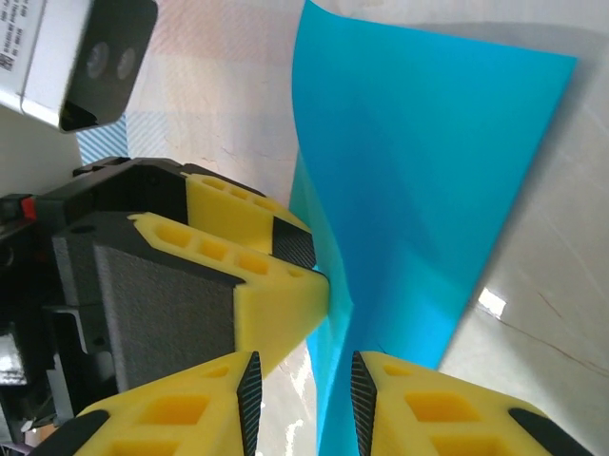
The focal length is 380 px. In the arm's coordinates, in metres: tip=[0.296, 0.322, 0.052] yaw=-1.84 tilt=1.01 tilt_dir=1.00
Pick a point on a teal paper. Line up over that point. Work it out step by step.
Teal paper: at (422, 125)
Spot straight below the gripper: (418, 327)
Gap right in the image ≈ -0.002 m
Gap up in the image ≈ 0.060 m
Image right, in the arm's axes = (cos(yaw), sin(yaw)) = (cos(-1.84), sin(-1.84)) = (-0.266, -0.964)
Image up, in the arm's axes = (-sin(yaw), cos(yaw)) = (0.964, -0.266)
Move = gap right × image right + gap up × image up = -0.002 × (-0.266, -0.964) + 0.060 × (0.964, -0.266) = (0.058, -0.014) m
Target = tip + move = (0.296, 0.322) + (0.058, -0.014) = (0.354, 0.308) m
Distance to move = √(0.058² + (-0.014)²) = 0.060 m
Lined up already (within 0.02 m)? 0.060 ≥ 0.02, so no
